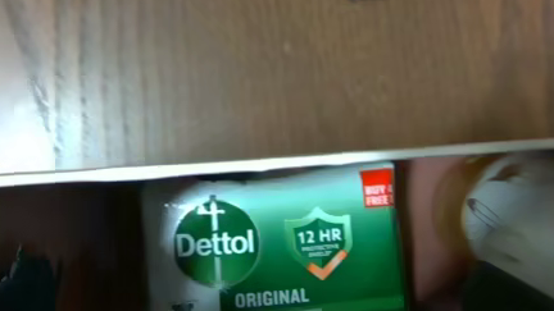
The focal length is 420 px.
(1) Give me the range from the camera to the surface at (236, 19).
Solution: about 16.4 cm
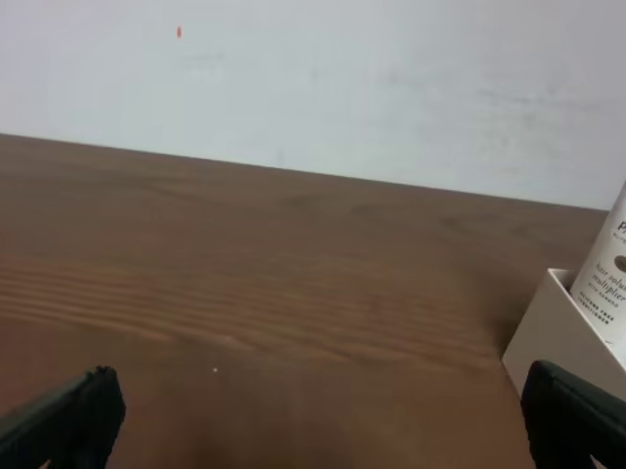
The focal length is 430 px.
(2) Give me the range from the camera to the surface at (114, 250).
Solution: about 40.4 cm
